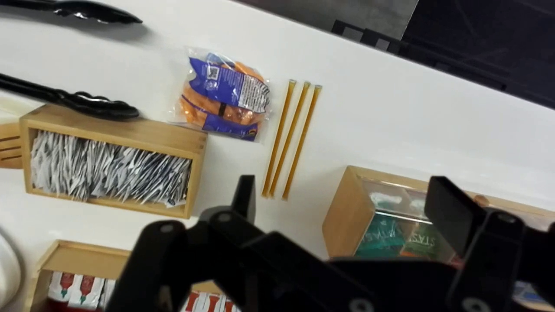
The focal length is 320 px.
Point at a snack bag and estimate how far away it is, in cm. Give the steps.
Position in the image: (222, 104)
Edge pixels: (183, 84), (268, 109)
Apparent span = √((268 - 183)² + (109 - 84)²) = 89 px
Actual span ≈ 9.6 cm
Depth = focal length × actual span / apparent span = 320 × 9.6 / 89 = 34.5 cm
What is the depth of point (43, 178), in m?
0.332
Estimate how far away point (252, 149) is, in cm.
40.9
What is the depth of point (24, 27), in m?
0.325
